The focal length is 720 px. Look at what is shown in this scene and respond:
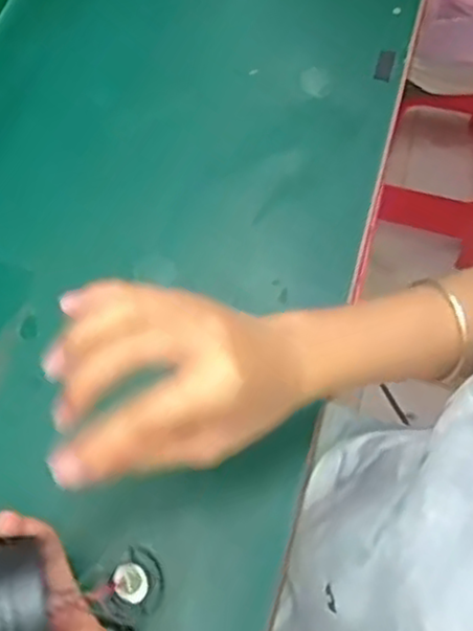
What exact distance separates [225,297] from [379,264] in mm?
878

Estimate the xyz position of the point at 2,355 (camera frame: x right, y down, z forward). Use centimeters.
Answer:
(-16.1, 2.6, 49.4)

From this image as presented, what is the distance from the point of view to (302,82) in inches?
23.03

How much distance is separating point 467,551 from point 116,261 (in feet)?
0.995

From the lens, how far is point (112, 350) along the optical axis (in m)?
0.303

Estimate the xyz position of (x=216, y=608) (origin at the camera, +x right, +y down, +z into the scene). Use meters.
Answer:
(-0.017, 0.187, 0.514)

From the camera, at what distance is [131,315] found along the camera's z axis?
0.307m

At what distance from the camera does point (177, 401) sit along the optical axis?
1.034 feet

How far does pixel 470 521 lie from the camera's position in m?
0.301

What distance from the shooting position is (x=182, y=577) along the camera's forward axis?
513mm

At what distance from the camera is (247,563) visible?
1.737 feet

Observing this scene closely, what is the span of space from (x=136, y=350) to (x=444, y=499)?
139mm

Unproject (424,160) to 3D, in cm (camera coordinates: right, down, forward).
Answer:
(37.9, -32.1, 149.2)

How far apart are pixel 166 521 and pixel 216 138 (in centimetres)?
28.4

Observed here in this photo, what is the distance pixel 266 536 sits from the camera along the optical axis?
1.761 ft

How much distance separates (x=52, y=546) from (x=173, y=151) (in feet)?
1.045

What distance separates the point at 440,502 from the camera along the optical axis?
0.323 metres
